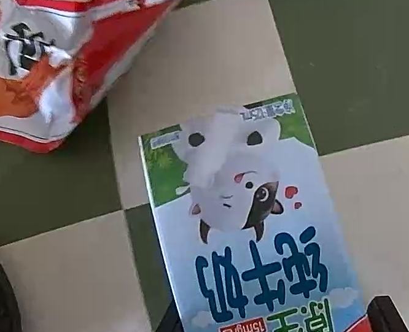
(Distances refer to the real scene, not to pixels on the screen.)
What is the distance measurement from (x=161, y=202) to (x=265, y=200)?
0.029 metres

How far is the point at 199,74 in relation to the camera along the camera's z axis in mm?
144

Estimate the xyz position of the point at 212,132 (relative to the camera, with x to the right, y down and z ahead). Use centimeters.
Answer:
(0.2, -1.0, 11.0)

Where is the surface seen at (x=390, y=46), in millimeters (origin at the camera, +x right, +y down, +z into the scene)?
(71, -49, 130)

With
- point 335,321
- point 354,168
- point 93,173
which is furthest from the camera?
point 93,173

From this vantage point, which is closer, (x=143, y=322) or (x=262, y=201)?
(x=262, y=201)

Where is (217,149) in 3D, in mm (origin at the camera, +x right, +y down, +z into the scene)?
(4, -5, 107)

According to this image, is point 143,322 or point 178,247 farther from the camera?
point 143,322

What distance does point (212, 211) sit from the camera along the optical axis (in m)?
0.100

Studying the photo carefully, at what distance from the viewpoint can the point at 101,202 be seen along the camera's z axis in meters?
0.143

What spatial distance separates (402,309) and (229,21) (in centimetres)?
12.9

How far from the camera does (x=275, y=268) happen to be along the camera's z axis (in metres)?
0.092

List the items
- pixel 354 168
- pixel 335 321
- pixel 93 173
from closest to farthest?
pixel 335 321 < pixel 354 168 < pixel 93 173

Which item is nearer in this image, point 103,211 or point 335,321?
point 335,321

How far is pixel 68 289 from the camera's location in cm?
13.9

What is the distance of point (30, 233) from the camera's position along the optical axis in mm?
148

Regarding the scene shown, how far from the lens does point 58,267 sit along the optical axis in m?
0.142

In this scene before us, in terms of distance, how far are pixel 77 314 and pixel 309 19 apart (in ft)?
0.488

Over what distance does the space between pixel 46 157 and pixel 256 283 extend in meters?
0.108

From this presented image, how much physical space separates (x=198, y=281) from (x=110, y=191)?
6.2 cm

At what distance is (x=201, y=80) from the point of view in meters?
0.144

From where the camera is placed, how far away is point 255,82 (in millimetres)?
139

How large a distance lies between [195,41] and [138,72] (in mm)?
26
